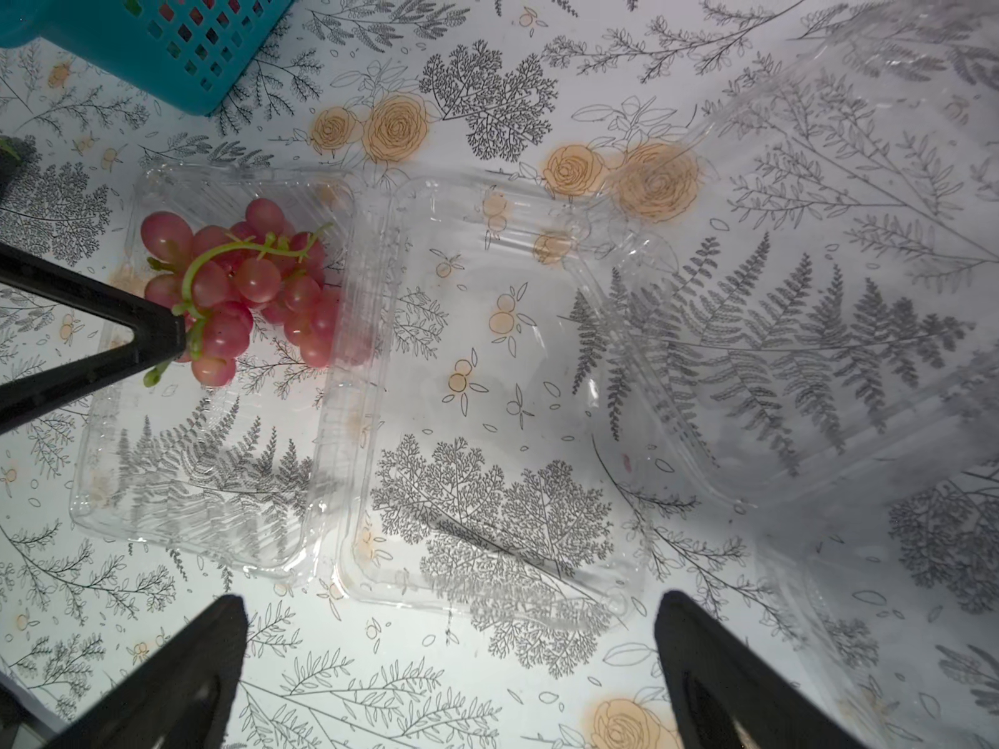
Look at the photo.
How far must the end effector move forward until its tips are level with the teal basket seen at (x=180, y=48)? Counting only the direction the gripper points, the teal basket seen at (x=180, y=48) is ahead of the jaw tips by 223 mm.
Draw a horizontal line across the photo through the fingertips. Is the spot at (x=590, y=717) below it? Yes.
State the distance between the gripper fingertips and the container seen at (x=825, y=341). The distance separating the container seen at (x=825, y=341) from the fingertips is 199 mm.
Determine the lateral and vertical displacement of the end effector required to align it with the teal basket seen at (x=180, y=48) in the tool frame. The alignment correction needed for the teal basket seen at (x=180, y=48) in the gripper frame is 151 mm left and 137 mm up.
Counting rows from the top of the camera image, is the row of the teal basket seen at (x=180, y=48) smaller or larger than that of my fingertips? The row number is smaller for the teal basket seen at (x=180, y=48).
